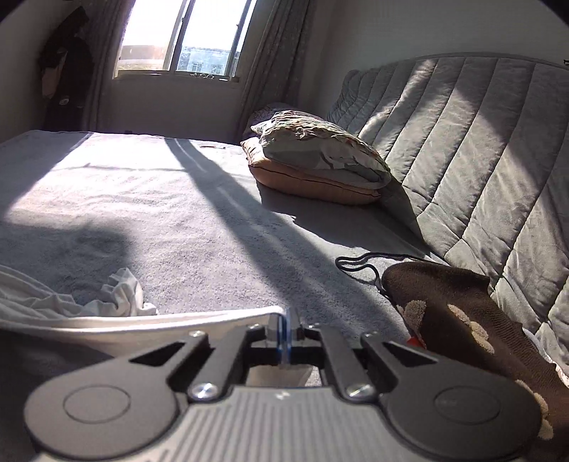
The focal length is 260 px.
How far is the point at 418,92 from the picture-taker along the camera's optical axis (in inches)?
29.17

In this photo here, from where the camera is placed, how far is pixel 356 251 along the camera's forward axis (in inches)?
20.35

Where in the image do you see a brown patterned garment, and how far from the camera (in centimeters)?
[469, 320], 30.0 centimeters

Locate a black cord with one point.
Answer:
(359,263)

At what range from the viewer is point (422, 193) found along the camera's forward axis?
646 mm

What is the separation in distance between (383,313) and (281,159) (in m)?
0.49

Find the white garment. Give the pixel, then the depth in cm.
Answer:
(106, 321), 18.2 cm

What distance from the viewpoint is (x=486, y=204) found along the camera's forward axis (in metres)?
0.44

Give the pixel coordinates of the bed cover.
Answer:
[199,227]

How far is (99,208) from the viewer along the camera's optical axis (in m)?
0.44

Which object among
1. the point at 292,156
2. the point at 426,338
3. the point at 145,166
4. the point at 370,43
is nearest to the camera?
the point at 426,338

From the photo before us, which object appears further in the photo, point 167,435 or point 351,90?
point 351,90

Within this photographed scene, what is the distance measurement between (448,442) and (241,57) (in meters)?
2.73

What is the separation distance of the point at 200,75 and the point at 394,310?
8.442 feet

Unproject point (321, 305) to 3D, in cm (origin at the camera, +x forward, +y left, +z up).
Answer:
(34.7, -5.1, -7.4)

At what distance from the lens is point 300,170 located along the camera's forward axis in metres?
0.70

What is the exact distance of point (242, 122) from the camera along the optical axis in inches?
85.80

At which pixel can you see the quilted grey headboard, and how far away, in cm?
(462, 149), 53.4 cm

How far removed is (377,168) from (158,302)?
0.70 metres

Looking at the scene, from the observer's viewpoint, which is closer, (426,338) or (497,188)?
(426,338)

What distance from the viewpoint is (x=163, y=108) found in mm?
2057

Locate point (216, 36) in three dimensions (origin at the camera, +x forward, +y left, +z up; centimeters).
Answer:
(193.9, 66.2, 211.6)
